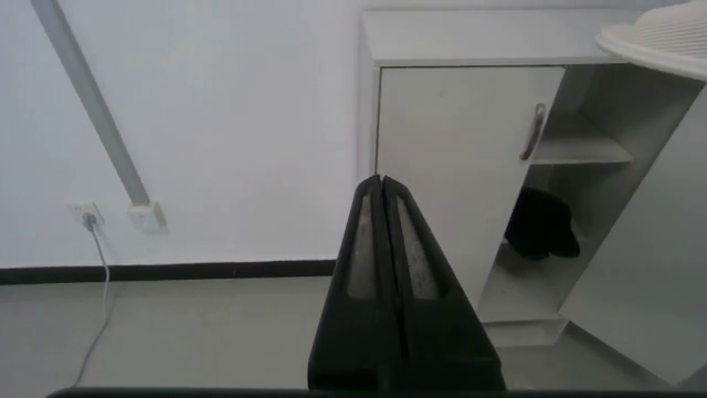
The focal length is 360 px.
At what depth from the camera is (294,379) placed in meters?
0.878

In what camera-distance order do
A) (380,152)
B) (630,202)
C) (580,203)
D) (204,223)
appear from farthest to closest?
1. (204,223)
2. (580,203)
3. (630,202)
4. (380,152)

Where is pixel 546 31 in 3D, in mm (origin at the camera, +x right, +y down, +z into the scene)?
(287, -253, 535)

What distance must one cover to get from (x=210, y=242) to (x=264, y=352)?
328 mm

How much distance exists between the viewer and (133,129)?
0.780m

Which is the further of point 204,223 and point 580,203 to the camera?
point 204,223

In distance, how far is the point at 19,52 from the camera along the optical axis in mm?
680

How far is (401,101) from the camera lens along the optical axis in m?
0.466

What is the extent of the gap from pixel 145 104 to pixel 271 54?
0.942 ft

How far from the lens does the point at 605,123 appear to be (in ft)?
2.345

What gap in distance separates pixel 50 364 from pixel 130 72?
774 mm

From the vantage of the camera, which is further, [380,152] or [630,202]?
[630,202]

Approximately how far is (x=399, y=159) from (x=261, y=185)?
46.5 centimetres

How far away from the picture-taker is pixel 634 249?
66.9 centimetres

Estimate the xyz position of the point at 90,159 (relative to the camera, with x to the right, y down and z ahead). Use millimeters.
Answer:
(-600, -98, 826)

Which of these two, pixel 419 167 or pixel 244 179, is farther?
pixel 244 179

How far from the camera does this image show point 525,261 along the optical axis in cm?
97.1

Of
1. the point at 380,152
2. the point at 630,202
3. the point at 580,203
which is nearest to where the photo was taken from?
the point at 380,152

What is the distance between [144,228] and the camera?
36.56 inches

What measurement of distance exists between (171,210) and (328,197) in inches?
15.84

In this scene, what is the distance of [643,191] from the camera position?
0.613 meters

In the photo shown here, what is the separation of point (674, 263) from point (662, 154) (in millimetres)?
207

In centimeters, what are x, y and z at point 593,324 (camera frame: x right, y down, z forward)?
(53.5, 27.0, 80.0)
